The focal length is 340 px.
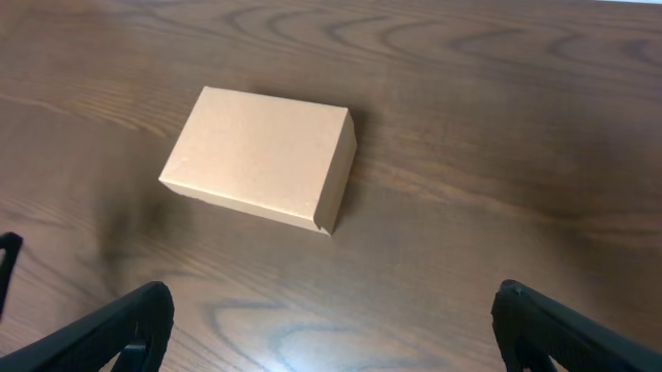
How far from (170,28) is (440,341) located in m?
0.685

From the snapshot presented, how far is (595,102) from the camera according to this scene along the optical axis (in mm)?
427

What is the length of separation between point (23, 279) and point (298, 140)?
493 millimetres

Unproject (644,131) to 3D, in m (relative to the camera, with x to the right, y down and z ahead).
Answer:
(0.385, -0.064, 0.403)

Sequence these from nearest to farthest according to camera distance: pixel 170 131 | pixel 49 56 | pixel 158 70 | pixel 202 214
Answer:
pixel 202 214 → pixel 170 131 → pixel 158 70 → pixel 49 56

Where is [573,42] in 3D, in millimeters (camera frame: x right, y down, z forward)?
(341, -197, 461)

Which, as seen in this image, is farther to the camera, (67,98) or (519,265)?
(67,98)

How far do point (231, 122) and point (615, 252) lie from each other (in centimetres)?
46.0

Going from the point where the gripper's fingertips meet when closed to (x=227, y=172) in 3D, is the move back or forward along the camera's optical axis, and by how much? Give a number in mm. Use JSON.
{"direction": "forward", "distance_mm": 283}

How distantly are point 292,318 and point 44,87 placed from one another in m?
0.660

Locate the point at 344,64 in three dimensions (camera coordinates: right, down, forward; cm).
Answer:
(2.7, -18.7, 52.4)

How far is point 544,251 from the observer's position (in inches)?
15.03

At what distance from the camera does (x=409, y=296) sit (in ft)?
1.295

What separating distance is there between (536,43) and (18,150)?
2.880 ft

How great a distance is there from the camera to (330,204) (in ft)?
1.300

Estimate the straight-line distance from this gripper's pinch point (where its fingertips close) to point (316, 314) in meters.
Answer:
0.338

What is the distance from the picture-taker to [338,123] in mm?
373

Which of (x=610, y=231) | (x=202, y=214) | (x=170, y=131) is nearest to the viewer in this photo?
(x=610, y=231)

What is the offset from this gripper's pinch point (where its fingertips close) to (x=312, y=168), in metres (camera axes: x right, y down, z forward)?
(-0.016, -0.051, 0.264)

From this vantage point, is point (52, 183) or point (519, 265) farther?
point (52, 183)

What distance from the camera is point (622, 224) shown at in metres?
0.375

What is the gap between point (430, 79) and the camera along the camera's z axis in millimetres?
486

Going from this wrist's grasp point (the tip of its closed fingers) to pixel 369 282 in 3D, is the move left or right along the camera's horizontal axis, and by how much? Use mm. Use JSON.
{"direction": "right", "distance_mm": 51}

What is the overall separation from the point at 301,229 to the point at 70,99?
52.5 centimetres

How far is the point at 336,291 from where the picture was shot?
0.412 meters

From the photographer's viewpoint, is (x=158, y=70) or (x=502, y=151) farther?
(x=158, y=70)

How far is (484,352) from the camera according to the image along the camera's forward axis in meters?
0.360
